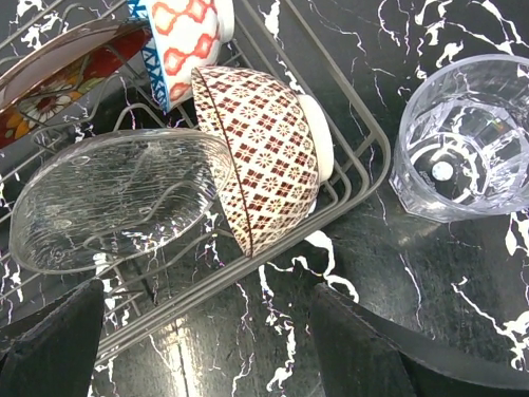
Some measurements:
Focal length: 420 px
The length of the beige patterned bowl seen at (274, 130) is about four inches.
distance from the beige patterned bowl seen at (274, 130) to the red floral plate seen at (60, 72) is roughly five inches
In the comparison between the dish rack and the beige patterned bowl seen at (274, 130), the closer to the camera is the beige patterned bowl.
